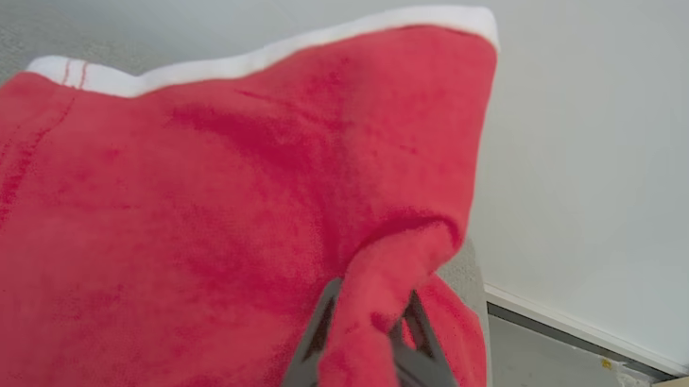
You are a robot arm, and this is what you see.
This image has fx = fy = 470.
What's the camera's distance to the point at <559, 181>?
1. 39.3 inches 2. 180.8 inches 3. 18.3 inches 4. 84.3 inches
3
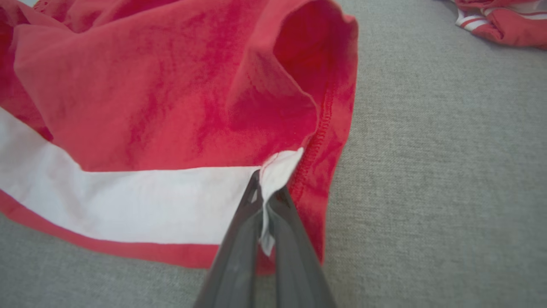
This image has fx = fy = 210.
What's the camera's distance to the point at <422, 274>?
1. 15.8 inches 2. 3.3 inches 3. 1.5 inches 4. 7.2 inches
2
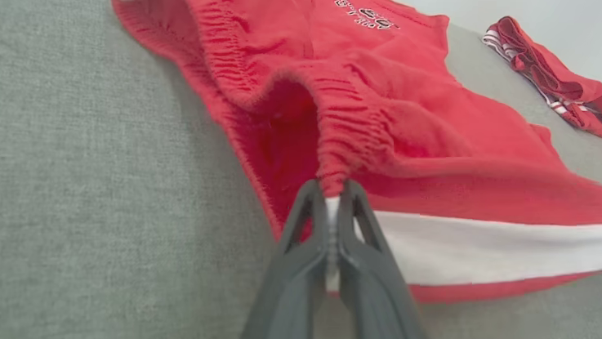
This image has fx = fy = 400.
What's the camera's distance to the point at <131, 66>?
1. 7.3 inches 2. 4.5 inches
1
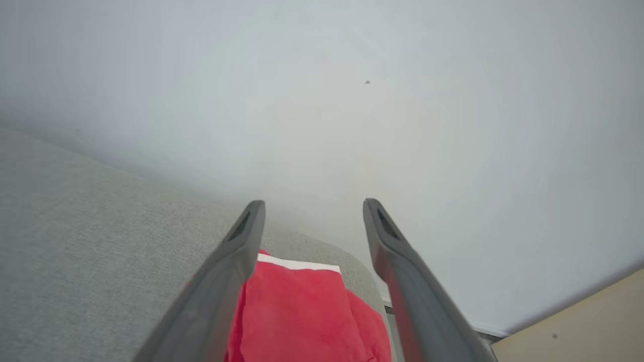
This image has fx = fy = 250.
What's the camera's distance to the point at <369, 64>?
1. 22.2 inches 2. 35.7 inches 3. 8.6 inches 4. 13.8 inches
4
